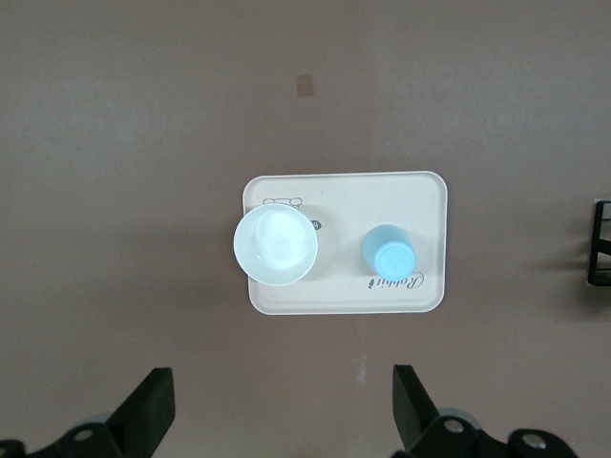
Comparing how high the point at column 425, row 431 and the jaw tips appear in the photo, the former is lower.
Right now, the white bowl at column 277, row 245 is 15.9 in from the gripper tips.
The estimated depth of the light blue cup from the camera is 19.2 in.
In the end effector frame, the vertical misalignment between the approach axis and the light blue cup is 0.2 in up.
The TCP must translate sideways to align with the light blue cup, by 4.5 in right.
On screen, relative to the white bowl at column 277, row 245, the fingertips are lower.
